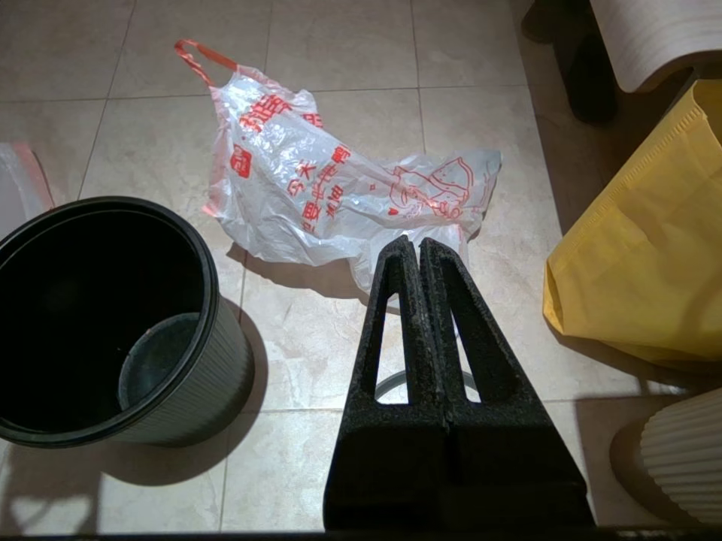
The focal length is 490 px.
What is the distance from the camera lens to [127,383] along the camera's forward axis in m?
0.698

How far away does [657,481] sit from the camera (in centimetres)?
53.5

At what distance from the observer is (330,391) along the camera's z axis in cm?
68.7

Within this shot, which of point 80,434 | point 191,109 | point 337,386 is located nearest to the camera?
point 80,434

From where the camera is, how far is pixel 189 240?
0.519 m

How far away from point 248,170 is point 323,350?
27.8 centimetres

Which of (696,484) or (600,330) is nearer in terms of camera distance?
(696,484)

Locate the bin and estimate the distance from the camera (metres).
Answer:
[86,324], 0.633 metres

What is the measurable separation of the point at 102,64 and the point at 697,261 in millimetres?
1048

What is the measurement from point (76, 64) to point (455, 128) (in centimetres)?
74.4

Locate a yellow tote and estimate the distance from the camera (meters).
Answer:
(710, 226), 0.451 meters

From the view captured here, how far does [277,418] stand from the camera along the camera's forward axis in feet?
2.213

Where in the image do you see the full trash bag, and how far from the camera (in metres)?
(341, 188), 0.627 metres

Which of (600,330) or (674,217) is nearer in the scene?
(674,217)

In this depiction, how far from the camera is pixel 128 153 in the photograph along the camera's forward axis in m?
0.865

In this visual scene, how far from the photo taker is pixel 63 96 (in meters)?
0.922

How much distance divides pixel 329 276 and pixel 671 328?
1.540 ft

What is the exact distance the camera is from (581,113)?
85.7cm

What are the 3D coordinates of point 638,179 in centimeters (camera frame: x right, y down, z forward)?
(30.0, -9.8, 50.8)

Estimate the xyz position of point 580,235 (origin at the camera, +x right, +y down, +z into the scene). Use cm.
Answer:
(28.7, -4.5, 62.1)
